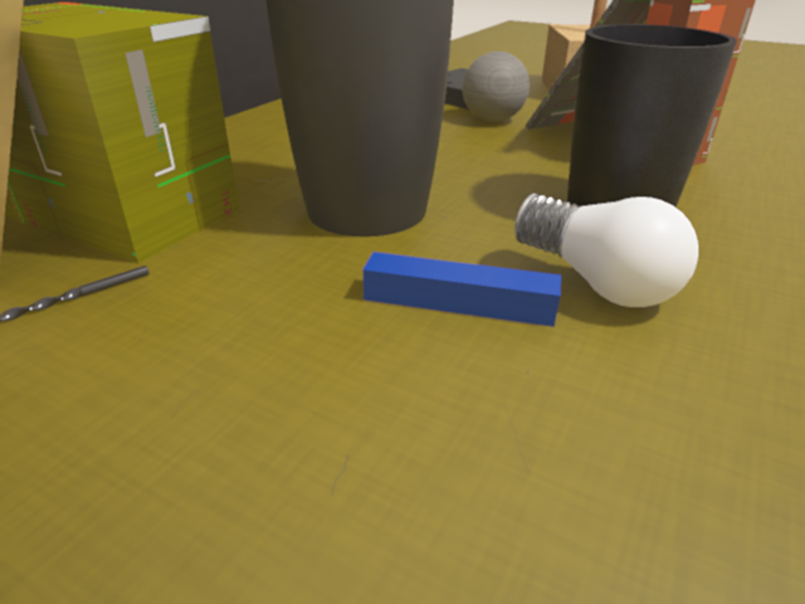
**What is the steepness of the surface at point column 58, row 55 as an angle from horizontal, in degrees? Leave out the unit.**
90

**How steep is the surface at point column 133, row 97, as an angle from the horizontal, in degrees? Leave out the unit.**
90

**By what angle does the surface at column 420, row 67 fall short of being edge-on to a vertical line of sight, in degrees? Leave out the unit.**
2

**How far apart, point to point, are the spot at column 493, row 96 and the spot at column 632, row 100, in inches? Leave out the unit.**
7.8

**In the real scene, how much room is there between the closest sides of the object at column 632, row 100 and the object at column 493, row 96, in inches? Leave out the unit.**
5.1

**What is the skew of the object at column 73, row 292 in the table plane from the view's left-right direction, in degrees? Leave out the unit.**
40

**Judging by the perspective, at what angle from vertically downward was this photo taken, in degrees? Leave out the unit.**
56

